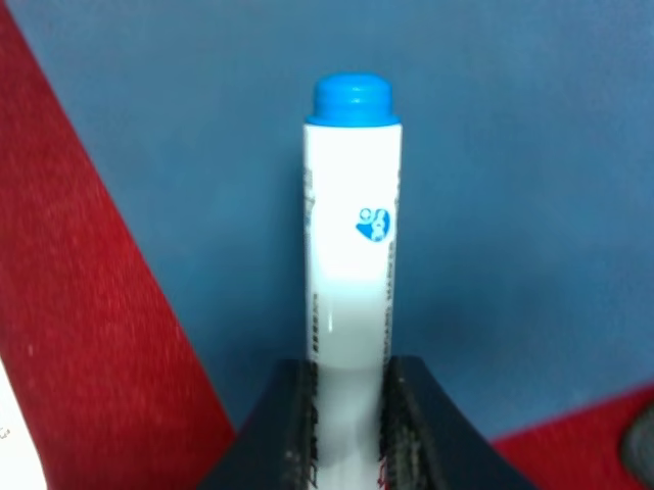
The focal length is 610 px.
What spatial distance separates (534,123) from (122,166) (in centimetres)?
10.2

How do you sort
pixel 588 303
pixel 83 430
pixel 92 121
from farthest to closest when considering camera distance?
pixel 83 430
pixel 588 303
pixel 92 121

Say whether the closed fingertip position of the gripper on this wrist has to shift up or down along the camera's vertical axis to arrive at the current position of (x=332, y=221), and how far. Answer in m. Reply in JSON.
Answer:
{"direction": "up", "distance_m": 0.035}

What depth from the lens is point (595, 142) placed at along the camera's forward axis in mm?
154

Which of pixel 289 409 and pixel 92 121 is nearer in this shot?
pixel 289 409

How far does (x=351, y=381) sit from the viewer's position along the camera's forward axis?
0.109 metres

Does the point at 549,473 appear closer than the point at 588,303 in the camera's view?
No

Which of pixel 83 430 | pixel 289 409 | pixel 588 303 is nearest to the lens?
pixel 289 409

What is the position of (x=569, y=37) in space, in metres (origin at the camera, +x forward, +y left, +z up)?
(0.147, -0.058, 0.050)

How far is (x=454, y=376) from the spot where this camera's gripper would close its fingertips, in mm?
67

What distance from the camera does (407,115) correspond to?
15.0cm

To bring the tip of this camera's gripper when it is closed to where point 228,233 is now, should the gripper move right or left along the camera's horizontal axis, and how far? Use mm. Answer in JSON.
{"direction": "left", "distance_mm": 30}

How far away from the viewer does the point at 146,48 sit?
14.4cm

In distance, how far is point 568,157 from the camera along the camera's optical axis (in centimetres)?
15.5

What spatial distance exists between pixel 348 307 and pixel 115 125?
8.1 centimetres

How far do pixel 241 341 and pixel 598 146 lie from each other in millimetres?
106

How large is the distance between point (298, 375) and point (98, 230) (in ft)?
0.333

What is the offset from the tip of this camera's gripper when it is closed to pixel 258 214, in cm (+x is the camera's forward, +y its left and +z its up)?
(3.9, 2.2, 3.9)

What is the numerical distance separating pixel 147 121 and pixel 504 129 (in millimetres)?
87

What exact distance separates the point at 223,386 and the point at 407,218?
7.2cm

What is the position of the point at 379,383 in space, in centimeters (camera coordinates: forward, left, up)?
(11.3, -1.0, -2.5)

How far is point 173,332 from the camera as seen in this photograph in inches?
7.68

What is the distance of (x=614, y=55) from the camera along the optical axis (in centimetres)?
14.8

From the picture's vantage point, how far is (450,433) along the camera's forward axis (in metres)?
0.088

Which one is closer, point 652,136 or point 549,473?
point 652,136

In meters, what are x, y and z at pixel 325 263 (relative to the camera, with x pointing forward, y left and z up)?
(0.104, 0.000, -0.003)

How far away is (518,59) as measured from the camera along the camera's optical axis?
148 millimetres
